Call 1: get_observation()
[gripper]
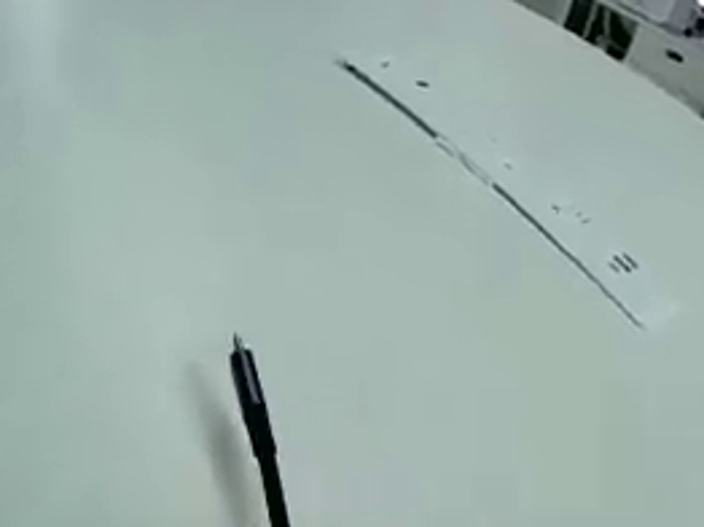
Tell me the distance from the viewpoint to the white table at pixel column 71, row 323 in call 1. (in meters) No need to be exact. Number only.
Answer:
0.17
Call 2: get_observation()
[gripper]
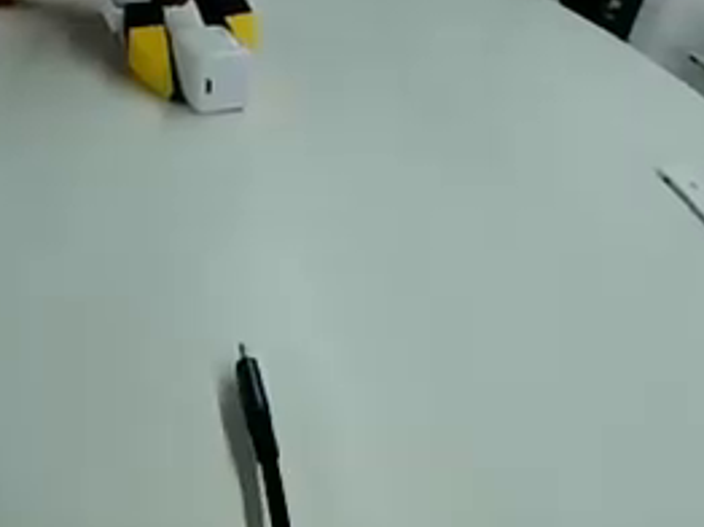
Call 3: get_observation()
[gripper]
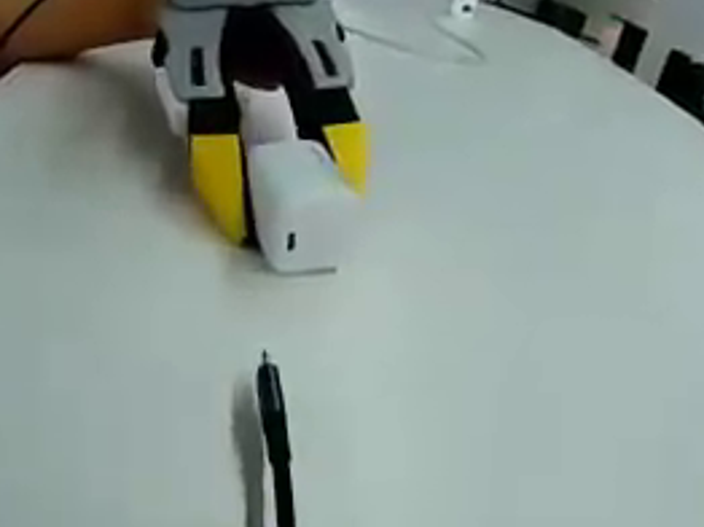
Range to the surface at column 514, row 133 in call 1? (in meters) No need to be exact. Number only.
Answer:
0.40
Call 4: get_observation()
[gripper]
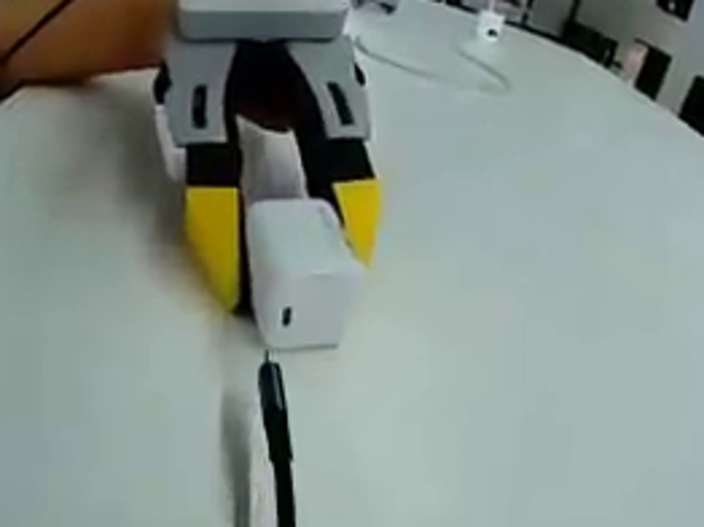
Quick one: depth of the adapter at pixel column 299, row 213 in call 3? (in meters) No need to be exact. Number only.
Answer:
0.21
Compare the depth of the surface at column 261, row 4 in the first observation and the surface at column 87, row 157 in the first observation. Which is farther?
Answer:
surface at column 261, row 4 in the first observation
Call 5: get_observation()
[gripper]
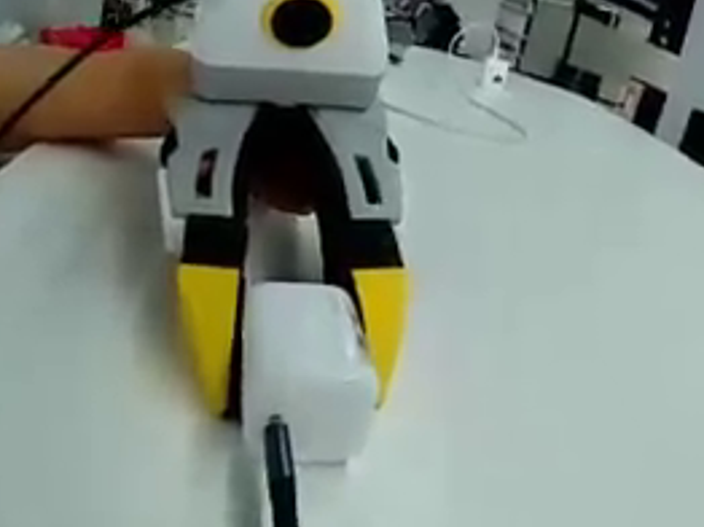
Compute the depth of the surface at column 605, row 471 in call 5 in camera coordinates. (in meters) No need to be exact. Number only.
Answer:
0.19
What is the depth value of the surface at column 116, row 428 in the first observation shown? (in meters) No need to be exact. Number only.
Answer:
0.15
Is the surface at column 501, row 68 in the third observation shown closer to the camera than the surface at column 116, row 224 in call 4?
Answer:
no
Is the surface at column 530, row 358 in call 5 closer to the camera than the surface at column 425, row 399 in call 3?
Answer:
no
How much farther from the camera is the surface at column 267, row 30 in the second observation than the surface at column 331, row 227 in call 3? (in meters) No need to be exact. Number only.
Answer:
0.22
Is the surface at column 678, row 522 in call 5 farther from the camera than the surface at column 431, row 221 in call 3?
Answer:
no
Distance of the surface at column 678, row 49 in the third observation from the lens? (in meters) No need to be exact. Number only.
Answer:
2.49
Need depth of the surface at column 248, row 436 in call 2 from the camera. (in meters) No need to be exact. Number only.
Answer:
0.15
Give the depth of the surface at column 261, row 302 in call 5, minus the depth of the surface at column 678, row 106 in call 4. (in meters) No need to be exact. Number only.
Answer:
-2.70
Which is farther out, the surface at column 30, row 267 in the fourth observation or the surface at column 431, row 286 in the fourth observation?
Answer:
surface at column 431, row 286 in the fourth observation
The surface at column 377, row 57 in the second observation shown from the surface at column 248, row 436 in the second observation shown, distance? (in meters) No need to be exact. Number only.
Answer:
0.37
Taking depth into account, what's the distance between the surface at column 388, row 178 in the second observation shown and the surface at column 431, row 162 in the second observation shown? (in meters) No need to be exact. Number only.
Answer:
0.04
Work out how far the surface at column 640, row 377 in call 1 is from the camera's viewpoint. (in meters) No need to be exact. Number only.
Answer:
0.23
